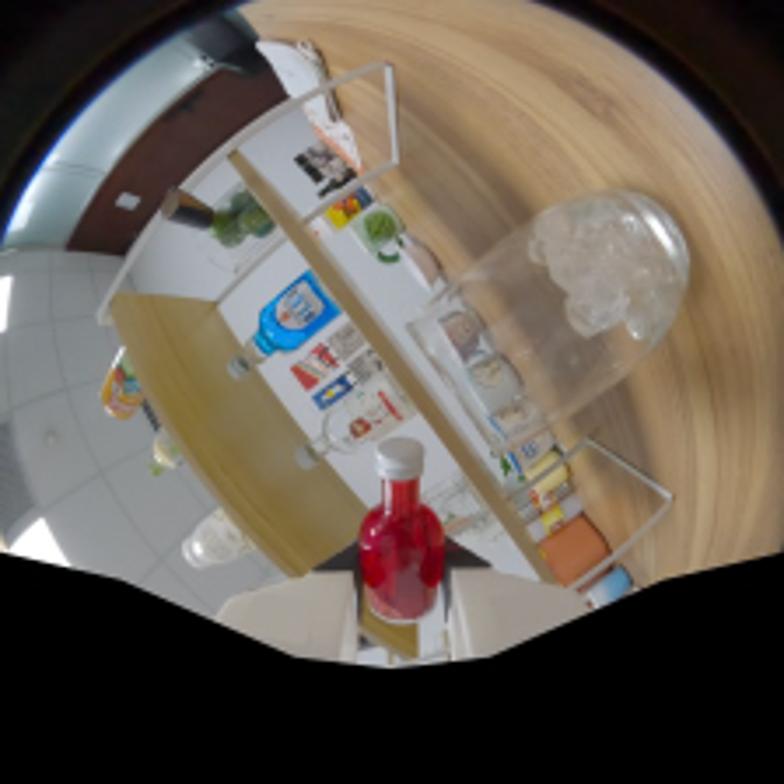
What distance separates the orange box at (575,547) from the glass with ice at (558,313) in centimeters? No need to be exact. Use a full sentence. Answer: Taking depth into account, the orange box at (575,547) and the glass with ice at (558,313) are 76cm apart.
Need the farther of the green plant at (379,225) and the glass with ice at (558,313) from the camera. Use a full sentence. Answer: When the green plant at (379,225) and the glass with ice at (558,313) are compared by camera distance, the farther is the green plant.
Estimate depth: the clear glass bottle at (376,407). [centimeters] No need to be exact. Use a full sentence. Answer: The clear glass bottle at (376,407) sits 20cm from the camera.
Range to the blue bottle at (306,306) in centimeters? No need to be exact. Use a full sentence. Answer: From the viewpoint of this photo, the blue bottle at (306,306) is 18cm away.
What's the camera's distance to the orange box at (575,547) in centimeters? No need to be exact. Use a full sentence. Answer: From where the picture was taken, the orange box at (575,547) is about 58cm away.
